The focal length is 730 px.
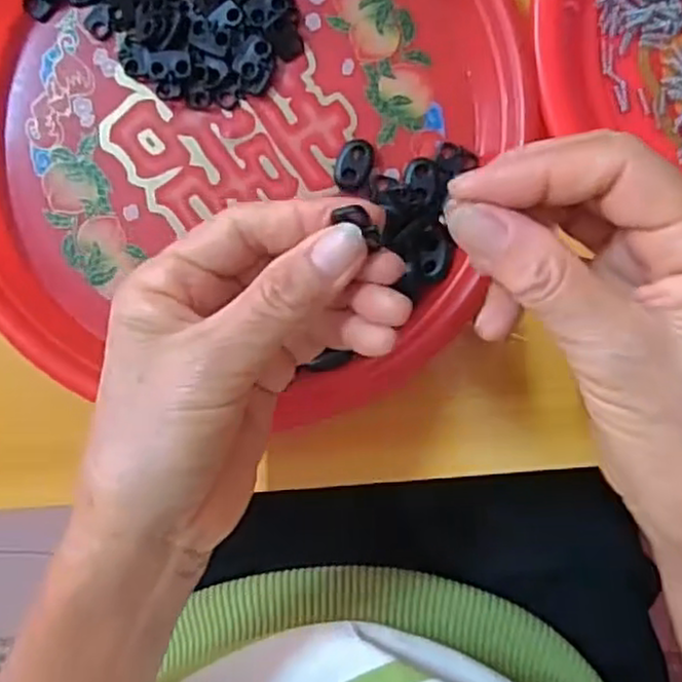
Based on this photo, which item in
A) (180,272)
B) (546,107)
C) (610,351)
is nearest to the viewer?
(610,351)

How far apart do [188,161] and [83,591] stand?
177mm

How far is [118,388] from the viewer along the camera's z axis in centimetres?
22.5

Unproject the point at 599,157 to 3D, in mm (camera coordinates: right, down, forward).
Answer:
(69, -50, 199)

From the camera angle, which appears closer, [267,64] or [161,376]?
[161,376]

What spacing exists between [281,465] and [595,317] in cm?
16.7

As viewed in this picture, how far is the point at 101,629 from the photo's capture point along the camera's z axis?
9.40 inches

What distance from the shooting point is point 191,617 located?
37.1 centimetres

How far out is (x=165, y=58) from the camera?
0.980 ft

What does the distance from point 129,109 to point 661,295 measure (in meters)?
0.226

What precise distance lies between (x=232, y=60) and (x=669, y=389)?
8.34 inches

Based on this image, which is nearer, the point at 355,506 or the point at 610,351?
the point at 610,351

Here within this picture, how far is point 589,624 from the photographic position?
1.309 feet

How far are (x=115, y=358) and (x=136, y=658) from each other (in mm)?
105

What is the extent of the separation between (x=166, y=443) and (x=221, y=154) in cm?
14.4

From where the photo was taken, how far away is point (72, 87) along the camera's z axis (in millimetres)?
310

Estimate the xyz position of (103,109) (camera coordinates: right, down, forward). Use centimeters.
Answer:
(-10.3, -10.0, 31.1)

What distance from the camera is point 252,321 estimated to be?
0.716ft

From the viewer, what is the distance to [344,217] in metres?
0.222

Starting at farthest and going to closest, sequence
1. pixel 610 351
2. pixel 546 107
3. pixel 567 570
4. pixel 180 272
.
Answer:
pixel 567 570 > pixel 546 107 > pixel 180 272 > pixel 610 351

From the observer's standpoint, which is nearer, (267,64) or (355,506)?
(267,64)

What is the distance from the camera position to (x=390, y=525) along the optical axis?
0.431 m

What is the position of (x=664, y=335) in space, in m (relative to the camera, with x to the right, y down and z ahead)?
(0.087, -0.002, 0.202)
